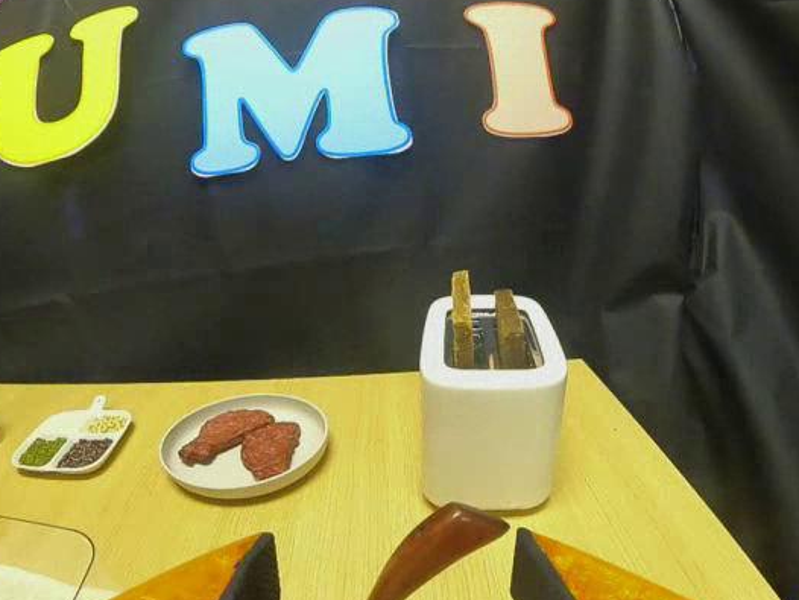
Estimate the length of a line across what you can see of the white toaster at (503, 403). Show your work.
Physical span ~ 11.3 cm
Edges: (421, 403), (562, 403)
Span in the image = 562 - 421 = 141 px
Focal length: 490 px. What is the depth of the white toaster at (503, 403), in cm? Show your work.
Distance = focal length * physical span / span in the image = 490 * 11.3 / 141 = 39.3 cm
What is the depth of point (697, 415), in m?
0.775
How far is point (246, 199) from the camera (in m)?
0.730
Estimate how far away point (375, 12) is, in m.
0.649
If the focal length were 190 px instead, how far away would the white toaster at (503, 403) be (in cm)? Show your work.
Distance = focal length * physical span / span in the image = 190 * 11.3 / 141 = 15.2 cm
